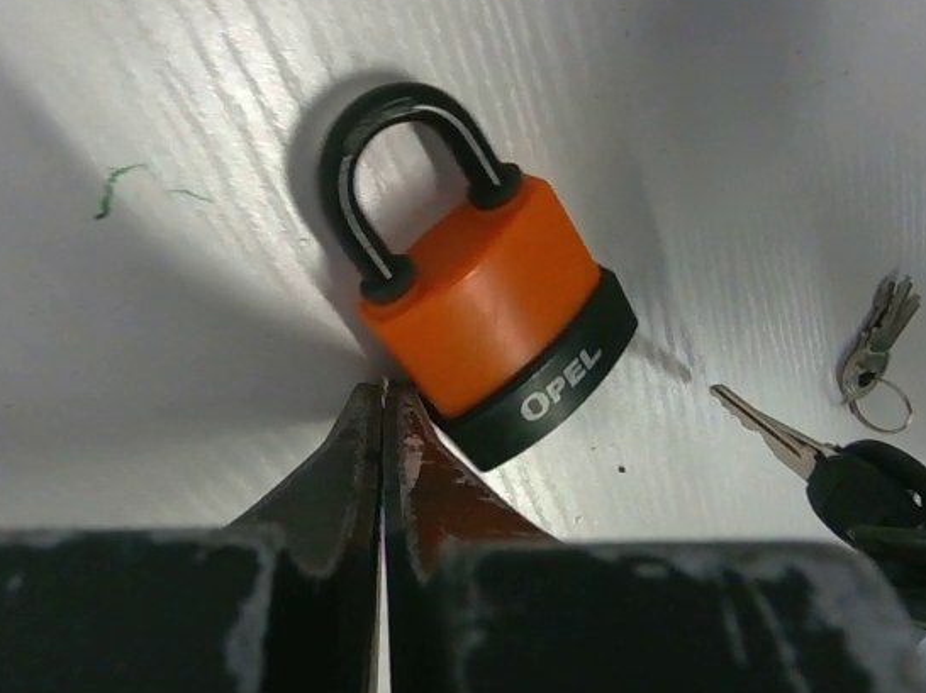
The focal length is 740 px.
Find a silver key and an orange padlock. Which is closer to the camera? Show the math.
Silver key: pixel (792, 444), depth: about 18.0 cm
Orange padlock: pixel (499, 316), depth: about 13.0 cm
Comparison: 13.0 < 18.0
Answer: orange padlock
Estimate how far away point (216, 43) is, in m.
0.110
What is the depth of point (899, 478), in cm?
14.8
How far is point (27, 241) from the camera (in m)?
0.109
